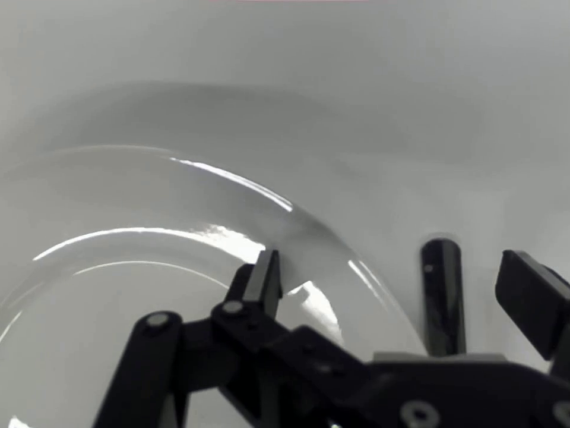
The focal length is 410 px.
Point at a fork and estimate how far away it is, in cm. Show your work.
Position in the image: (442, 290)
Endpoints: (422, 298), (462, 295)
Apparent size = sqrt((462 - 422)^2 + (298 - 295)^2) = 40 px
Physical size: about 1.6 cm
Distance from the camera = focal length * physical size / apparent size = 410 * 1.6 / 40 = 16.4 cm
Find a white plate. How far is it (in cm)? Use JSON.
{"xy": [127, 202], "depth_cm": 17.9}
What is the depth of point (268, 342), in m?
0.098
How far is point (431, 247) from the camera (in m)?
0.169
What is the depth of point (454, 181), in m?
0.166
